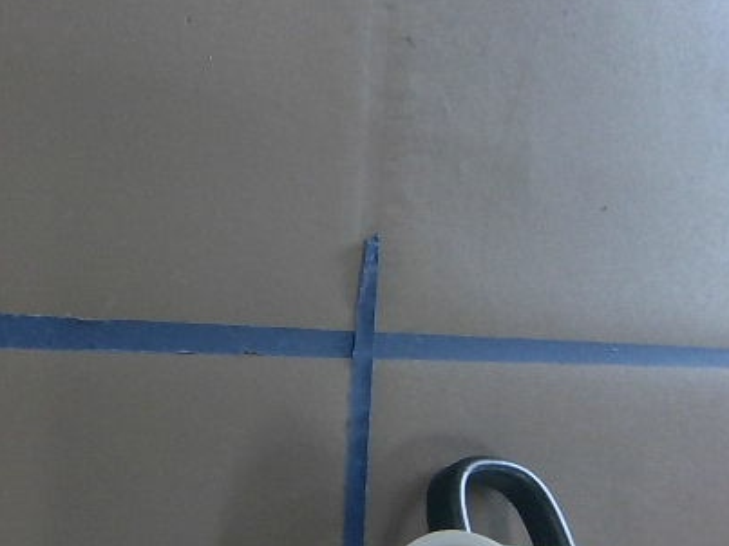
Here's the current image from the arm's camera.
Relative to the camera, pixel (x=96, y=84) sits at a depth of 0.251 meters.
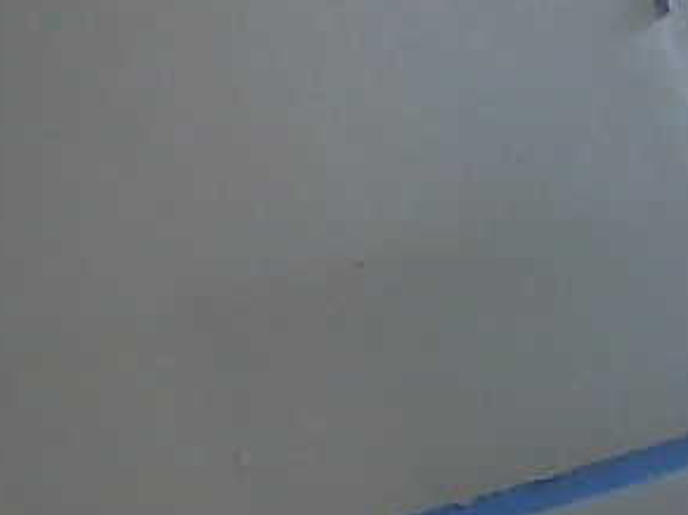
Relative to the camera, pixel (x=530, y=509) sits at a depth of 0.326 meters.
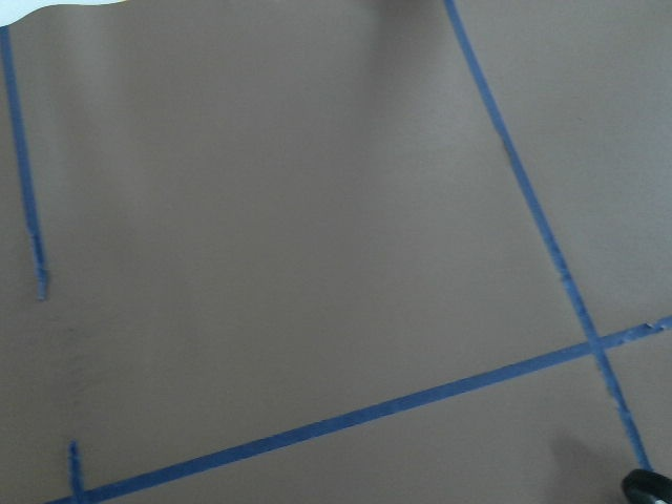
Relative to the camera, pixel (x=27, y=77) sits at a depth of 0.417 meters.
